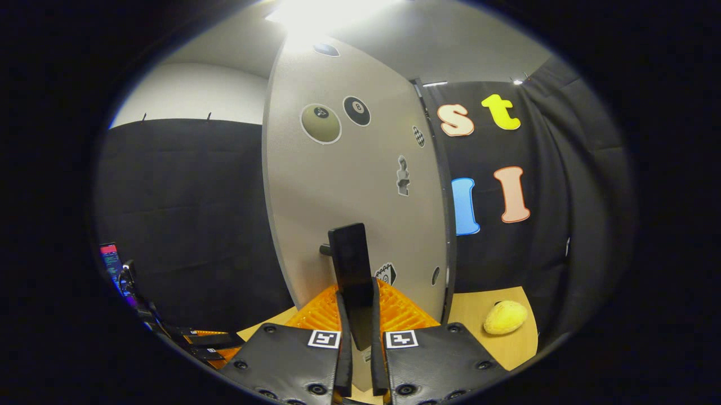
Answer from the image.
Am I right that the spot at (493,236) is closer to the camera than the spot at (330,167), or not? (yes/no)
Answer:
no
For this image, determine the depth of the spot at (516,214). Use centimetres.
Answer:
60.4 centimetres
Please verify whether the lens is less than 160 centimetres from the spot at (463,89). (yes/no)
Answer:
yes
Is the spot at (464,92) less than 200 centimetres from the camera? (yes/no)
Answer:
yes
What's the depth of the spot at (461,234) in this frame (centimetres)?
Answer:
74.4 centimetres
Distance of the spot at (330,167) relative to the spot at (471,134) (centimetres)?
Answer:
88.5 centimetres
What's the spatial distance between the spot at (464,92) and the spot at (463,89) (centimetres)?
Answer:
3.2 centimetres
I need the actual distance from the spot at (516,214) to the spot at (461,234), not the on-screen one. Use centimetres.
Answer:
30.4 centimetres
